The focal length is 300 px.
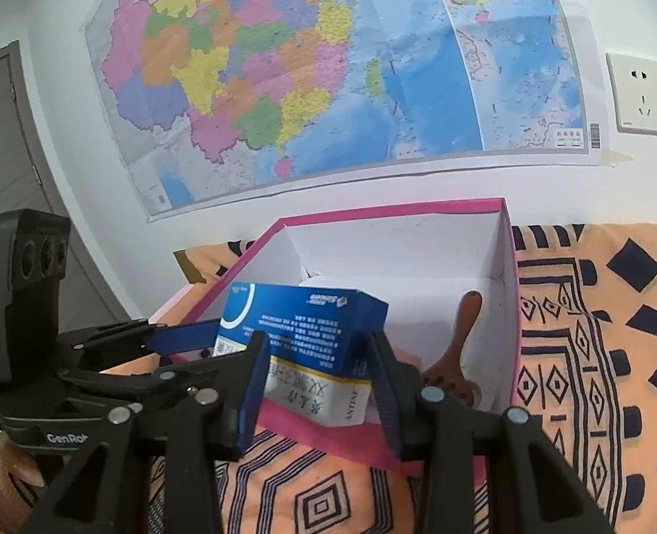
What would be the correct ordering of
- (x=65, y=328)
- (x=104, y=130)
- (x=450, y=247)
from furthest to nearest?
(x=65, y=328) → (x=104, y=130) → (x=450, y=247)

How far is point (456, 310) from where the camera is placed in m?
0.305

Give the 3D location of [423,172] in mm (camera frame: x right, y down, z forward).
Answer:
(114, -112, 331)

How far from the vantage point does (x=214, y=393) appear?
0.253 ft

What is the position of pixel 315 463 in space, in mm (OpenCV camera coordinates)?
(-10, 169, 217)

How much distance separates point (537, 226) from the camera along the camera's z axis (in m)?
0.281

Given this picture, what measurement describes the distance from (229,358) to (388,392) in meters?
0.081

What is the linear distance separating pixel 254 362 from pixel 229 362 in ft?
0.144

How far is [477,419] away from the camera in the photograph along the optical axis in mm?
68

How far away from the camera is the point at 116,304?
122.4 cm

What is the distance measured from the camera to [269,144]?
403 mm

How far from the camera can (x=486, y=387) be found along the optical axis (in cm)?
21.4

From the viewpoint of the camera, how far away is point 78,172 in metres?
0.823

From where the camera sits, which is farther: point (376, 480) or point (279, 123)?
point (279, 123)

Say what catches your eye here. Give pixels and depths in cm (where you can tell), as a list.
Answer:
- brown wooden scoop (459, 344): 25.5 cm
- orange patterned cloth (618, 349)

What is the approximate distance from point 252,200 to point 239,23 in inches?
11.54

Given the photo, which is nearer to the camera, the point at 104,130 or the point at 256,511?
the point at 256,511

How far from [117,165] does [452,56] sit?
82.1 cm
